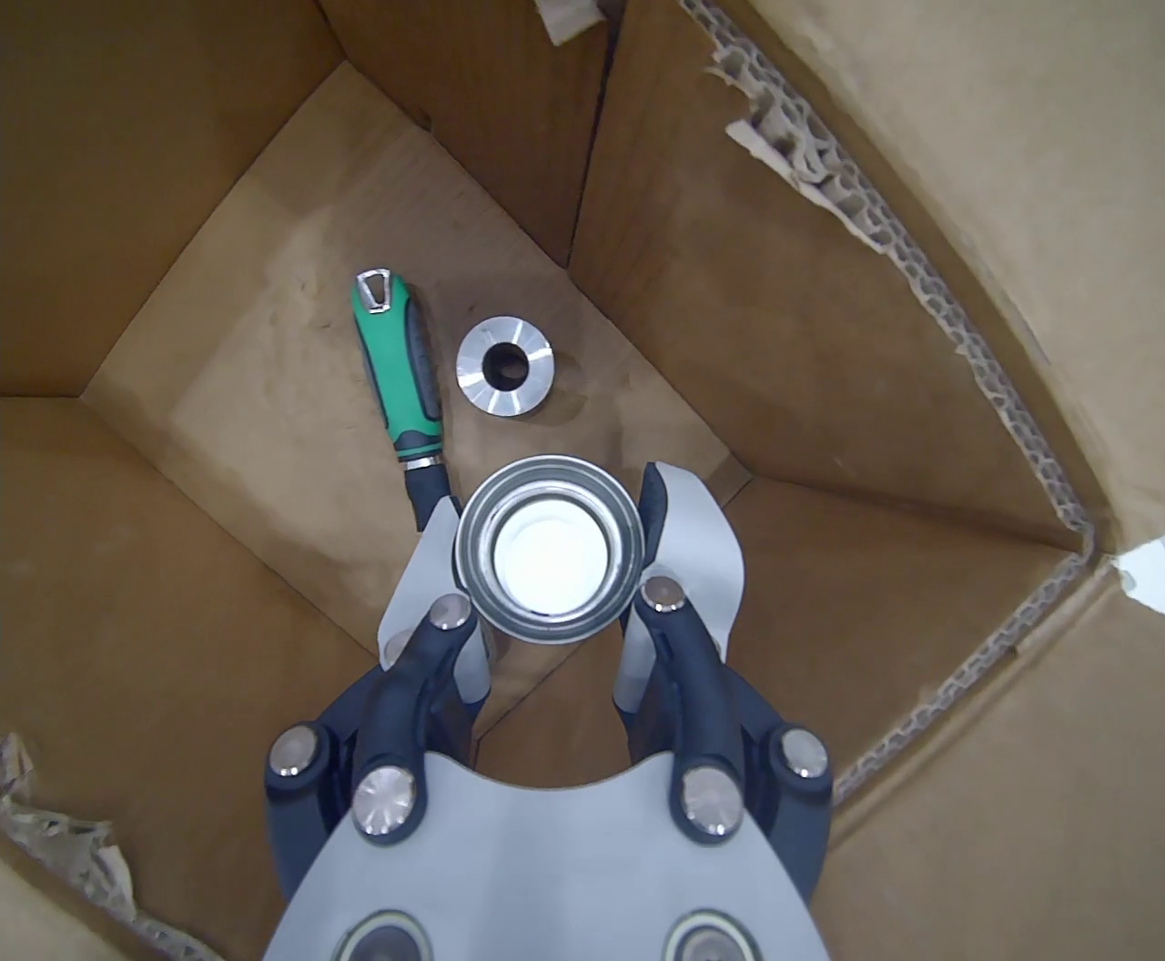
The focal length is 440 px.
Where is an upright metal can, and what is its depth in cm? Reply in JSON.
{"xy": [549, 561], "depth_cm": 9.0}
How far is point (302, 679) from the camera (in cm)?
20.6
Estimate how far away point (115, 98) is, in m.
0.134
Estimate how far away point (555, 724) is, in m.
0.207
